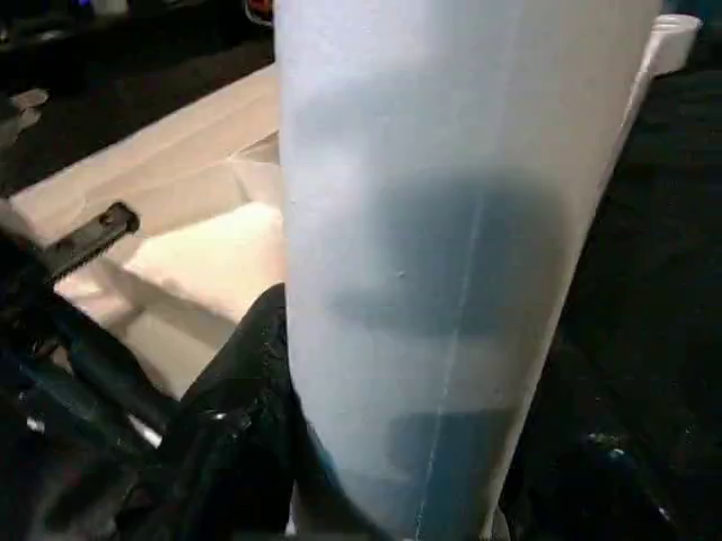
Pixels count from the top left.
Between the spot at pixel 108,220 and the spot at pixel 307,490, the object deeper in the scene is the spot at pixel 108,220.
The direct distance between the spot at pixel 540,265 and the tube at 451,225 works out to 0.013 meters.
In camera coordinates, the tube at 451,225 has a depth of 0.047 meters.
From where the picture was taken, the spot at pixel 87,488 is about 0.186 meters away.
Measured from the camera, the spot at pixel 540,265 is 0.052 meters away.
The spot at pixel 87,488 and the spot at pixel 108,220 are 0.130 meters apart.
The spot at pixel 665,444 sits 0.167 meters from the camera.
